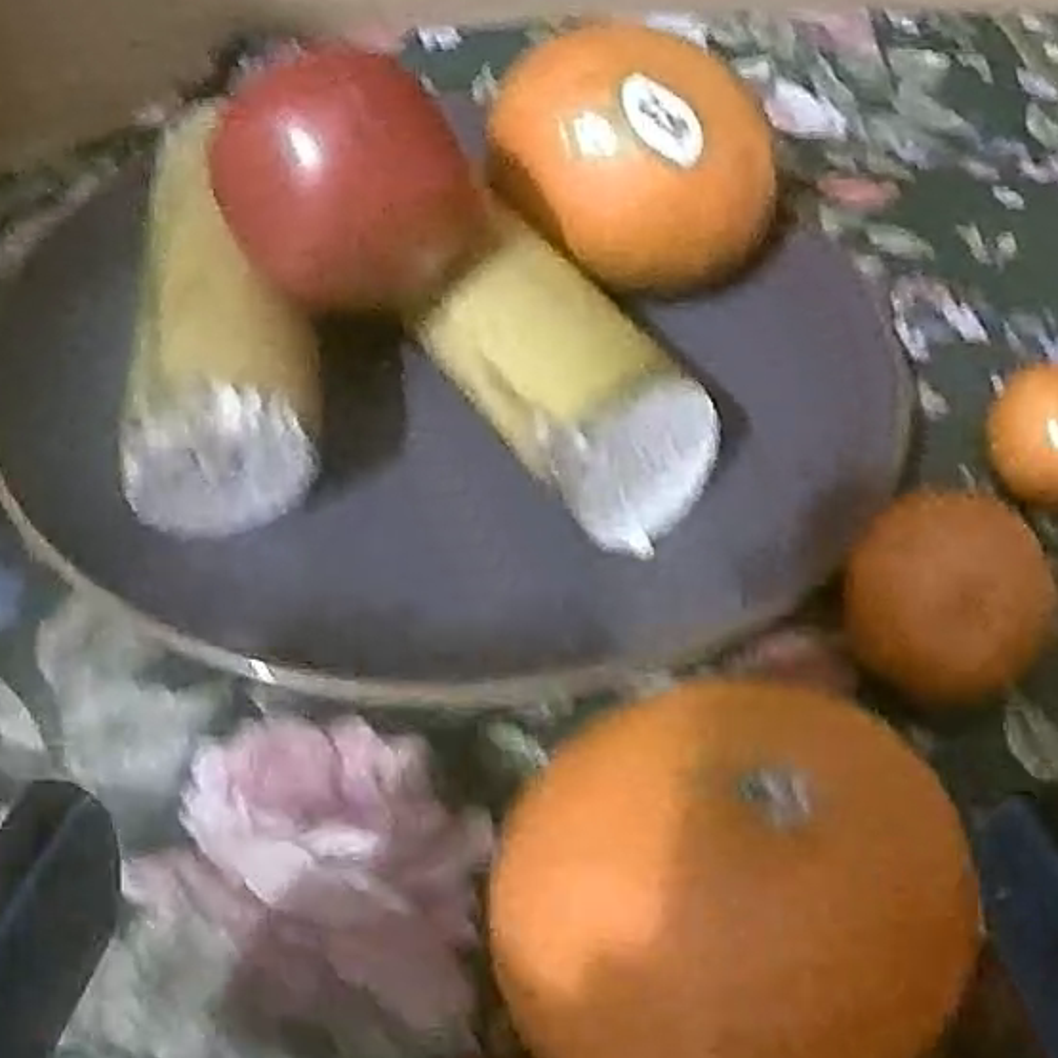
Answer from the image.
Find the true width of the red tomato at pixel x=344, y=185. 0.043 meters
Tell me how far it is between the grey plate at pixel x=429, y=572 and the red tomato at pixel x=344, y=185. 0.070 meters
Of the large orange at pixel x=736, y=881 and the red tomato at pixel x=344, y=185, which lies nearer to the camera? The large orange
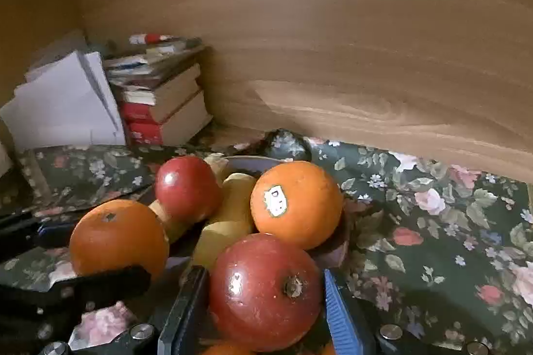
Find the true width of the red apple at pixel x=265, y=282. 0.045 meters
Tell me how far it is between the red apple at pixel x=265, y=282 and the floral cloth at pixel x=459, y=253. 0.195 meters
Of the floral cloth at pixel x=459, y=253 and the red apple at pixel x=265, y=282, which lies nearer to the camera? The red apple
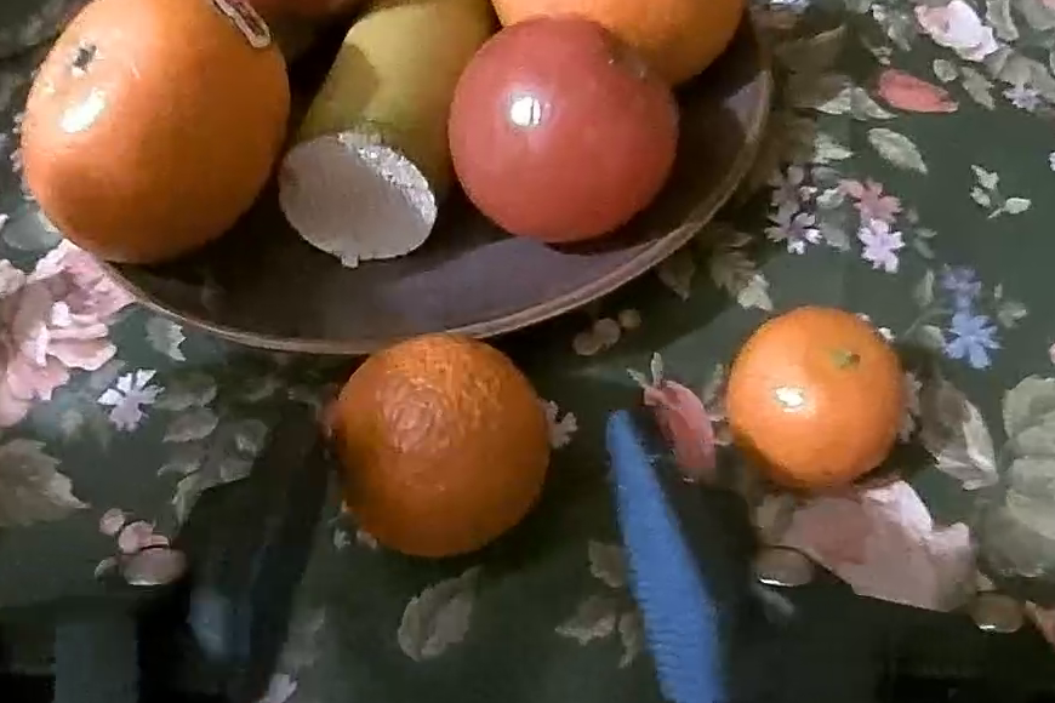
Find the true width of the dark red apple at pixel x=559, y=120. 0.044 meters
Tell me how far it is between the dark red apple at pixel x=559, y=120 and the heaped round plate at pixel x=256, y=285. 0.075 meters
Of the heaped round plate and the dark red apple at pixel x=559, y=120, which lies nearer to the camera? The dark red apple
